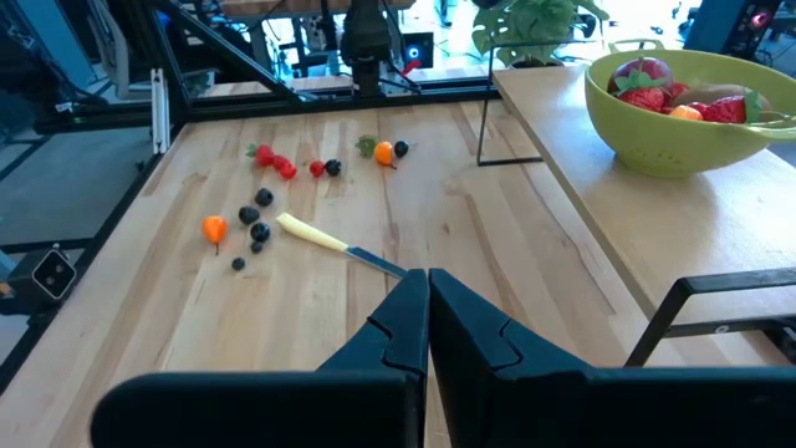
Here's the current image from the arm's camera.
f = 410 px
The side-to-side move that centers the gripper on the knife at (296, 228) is 14 cm to the left.
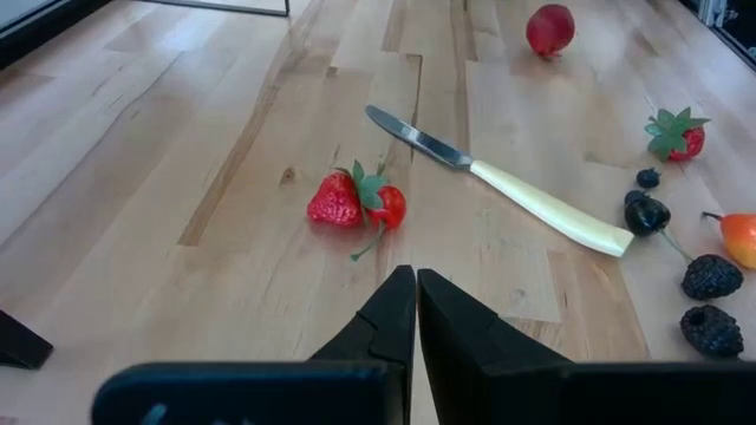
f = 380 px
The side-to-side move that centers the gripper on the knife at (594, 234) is 12 cm to the right.
